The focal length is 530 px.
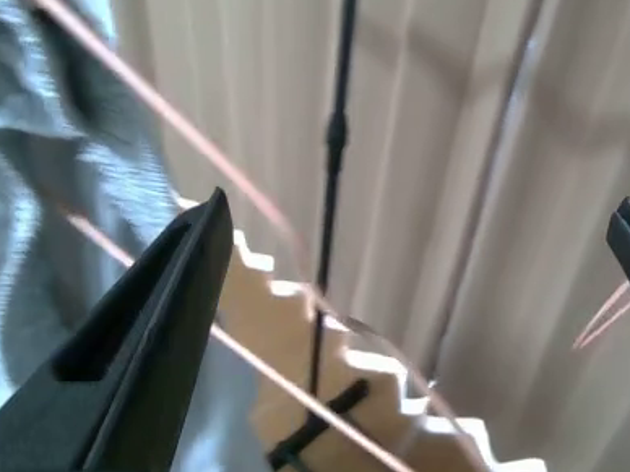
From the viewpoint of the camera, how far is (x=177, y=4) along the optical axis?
3.893 feet

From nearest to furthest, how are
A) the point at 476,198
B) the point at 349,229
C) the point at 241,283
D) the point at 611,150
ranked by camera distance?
the point at 611,150, the point at 476,198, the point at 349,229, the point at 241,283

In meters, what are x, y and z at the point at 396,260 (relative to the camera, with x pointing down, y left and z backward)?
(0.053, -0.180, -1.115)

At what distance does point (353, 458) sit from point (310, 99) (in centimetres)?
77.0

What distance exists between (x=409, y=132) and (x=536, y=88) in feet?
0.816

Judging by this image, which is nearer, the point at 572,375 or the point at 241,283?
the point at 572,375

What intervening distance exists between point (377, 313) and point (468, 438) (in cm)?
35.4

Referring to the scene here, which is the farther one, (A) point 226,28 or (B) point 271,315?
(B) point 271,315

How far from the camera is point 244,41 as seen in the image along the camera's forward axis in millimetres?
1103

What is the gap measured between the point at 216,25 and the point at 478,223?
68.0 cm

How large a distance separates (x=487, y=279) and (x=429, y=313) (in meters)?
0.200

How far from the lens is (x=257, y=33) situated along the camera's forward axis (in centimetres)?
105.8

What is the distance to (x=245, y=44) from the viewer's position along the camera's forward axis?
110.1 centimetres

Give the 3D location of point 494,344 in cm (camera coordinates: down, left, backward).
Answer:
(22.4, -37.1, -104.2)

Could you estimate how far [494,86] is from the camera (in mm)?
768

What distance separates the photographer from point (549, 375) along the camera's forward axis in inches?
38.61

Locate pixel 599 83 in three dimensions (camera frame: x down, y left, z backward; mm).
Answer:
(-203, -379, -656)

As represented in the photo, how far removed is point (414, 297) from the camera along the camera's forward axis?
3.726ft

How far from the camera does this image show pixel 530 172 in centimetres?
79.7

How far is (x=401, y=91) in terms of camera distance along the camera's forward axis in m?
0.892

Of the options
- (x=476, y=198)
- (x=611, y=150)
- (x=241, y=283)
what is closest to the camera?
(x=611, y=150)

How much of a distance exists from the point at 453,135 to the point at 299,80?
343 mm

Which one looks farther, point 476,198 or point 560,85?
point 476,198
